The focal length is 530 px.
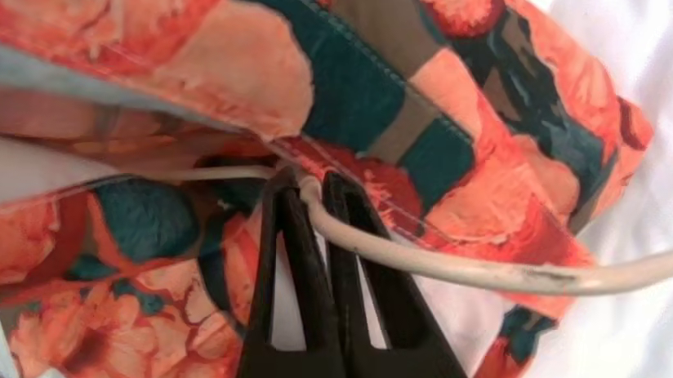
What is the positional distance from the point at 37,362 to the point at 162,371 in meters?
0.098

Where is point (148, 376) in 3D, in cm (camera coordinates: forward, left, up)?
(37.9, 14.1, -14.2)

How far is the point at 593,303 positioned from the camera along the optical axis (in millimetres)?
317

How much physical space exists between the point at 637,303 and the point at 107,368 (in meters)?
0.352

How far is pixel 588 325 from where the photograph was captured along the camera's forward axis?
0.319m

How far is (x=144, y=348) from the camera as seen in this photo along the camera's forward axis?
1.266 feet

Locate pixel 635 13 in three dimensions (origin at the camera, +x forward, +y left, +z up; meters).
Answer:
(0.326, -0.171, 0.101)

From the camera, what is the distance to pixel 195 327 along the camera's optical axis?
1.232 feet

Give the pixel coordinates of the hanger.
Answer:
[488,272]

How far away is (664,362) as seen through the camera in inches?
12.19

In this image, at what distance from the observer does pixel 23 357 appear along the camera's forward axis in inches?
15.11

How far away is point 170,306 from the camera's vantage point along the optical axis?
1.274 feet

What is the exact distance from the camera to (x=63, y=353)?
0.361 meters
